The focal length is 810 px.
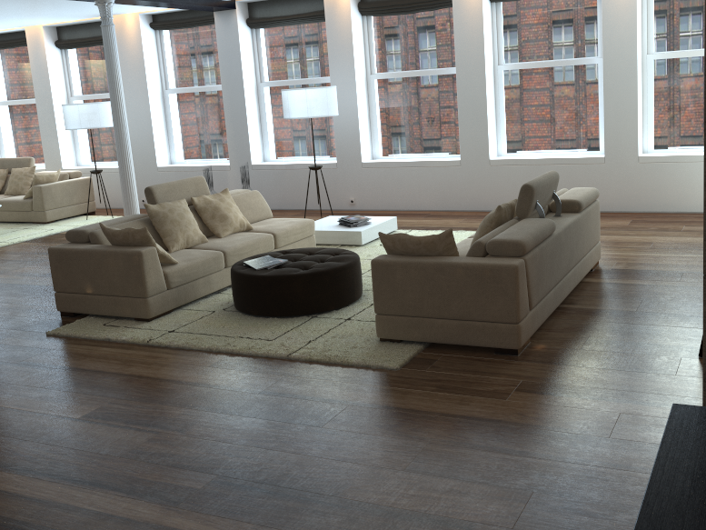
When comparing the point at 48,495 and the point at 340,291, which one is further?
the point at 340,291

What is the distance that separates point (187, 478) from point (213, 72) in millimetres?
9493

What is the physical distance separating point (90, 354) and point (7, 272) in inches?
144

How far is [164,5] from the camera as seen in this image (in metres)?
10.4

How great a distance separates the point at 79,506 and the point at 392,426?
150 cm

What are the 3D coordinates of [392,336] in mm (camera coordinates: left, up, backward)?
(-266, -474, -5343)

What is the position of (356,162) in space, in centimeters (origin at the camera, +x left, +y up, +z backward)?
(-5, 142, -1108)

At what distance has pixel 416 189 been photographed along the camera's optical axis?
423 inches

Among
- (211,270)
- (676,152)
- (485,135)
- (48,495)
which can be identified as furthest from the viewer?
(485,135)

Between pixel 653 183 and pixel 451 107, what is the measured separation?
9.28ft

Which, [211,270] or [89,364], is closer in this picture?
[89,364]

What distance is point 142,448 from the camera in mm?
4137

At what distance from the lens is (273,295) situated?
6.13 metres

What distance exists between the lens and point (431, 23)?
414 inches

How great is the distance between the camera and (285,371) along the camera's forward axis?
5069mm

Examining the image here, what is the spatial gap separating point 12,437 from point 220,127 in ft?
28.1

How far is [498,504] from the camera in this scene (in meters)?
3.30

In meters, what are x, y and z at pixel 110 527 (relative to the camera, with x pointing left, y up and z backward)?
(0.99, -1.08, -3.41)

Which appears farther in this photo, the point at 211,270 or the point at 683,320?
the point at 211,270

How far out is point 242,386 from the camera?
4.87m

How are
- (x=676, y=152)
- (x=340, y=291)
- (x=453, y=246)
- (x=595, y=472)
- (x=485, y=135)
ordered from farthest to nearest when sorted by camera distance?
(x=485, y=135) > (x=676, y=152) > (x=340, y=291) > (x=453, y=246) > (x=595, y=472)

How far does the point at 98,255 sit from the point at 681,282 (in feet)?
15.2

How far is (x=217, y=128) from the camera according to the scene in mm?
12466
